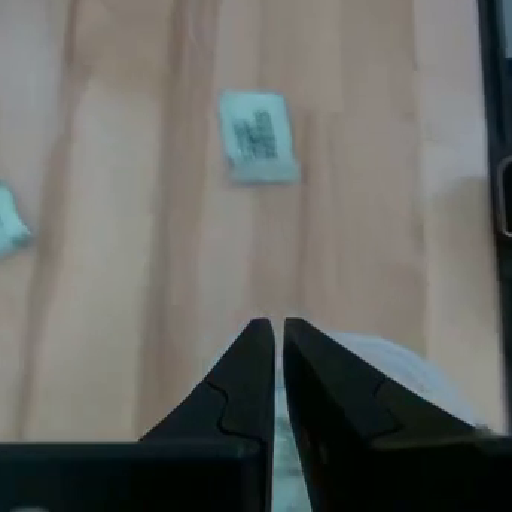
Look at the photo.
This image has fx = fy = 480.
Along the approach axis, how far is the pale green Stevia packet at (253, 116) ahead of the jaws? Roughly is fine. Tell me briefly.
6 inches more.
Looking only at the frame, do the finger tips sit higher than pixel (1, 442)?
Yes.
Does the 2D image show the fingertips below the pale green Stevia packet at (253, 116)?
Yes.
